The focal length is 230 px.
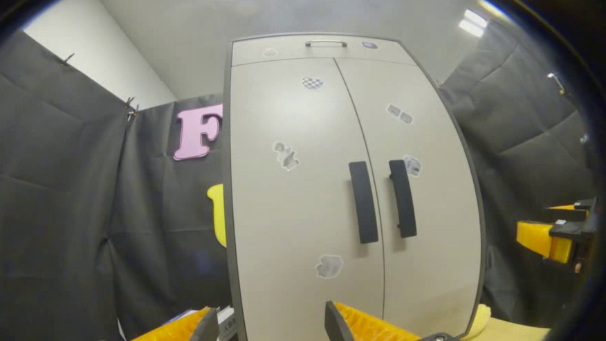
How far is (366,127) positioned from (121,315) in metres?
1.400

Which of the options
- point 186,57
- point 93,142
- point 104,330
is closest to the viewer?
point 104,330

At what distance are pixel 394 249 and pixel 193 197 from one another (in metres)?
0.913

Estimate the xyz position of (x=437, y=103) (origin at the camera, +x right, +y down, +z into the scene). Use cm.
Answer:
(48.6, -28.6, 65.4)

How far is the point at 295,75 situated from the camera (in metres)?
0.641

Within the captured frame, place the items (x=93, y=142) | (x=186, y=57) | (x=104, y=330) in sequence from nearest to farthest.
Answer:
(x=104, y=330)
(x=93, y=142)
(x=186, y=57)

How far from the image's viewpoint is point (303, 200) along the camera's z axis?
19.95 inches

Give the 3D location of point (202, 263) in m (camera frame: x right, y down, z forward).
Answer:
(-0.461, 0.488, 0.864)

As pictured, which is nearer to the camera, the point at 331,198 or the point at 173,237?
the point at 331,198

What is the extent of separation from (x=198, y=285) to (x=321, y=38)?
131.9cm

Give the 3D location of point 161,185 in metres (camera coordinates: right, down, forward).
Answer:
(-0.715, 0.064, 0.960)

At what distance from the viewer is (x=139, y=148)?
99.8cm

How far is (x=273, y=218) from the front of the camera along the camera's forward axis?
0.485 meters

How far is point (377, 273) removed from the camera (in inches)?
18.11

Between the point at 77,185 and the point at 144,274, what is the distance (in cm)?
59.6

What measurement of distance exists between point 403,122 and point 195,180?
95.5cm

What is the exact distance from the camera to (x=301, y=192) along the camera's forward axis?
1.685 ft

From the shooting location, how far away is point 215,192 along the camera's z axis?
99.7 cm

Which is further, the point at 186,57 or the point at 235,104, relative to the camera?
the point at 186,57

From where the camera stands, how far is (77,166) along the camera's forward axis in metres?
0.617

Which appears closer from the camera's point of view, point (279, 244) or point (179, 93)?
point (279, 244)

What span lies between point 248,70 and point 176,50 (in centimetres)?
204.9

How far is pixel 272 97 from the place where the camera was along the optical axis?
0.602 meters
